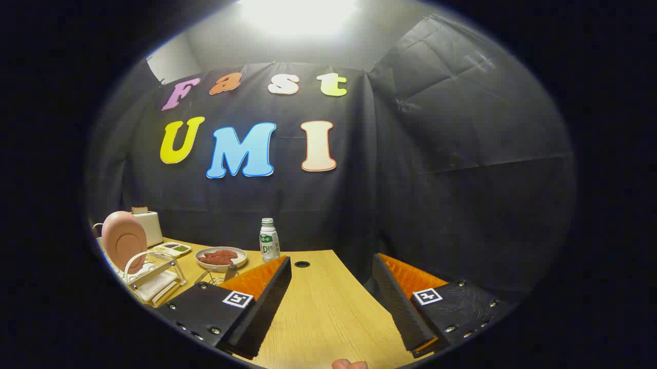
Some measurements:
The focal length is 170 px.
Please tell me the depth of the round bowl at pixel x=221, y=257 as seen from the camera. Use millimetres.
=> approx. 437 millimetres
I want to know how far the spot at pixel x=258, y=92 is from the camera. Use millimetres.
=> approx. 738 millimetres
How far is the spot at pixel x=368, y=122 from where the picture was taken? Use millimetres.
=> approx. 827 millimetres
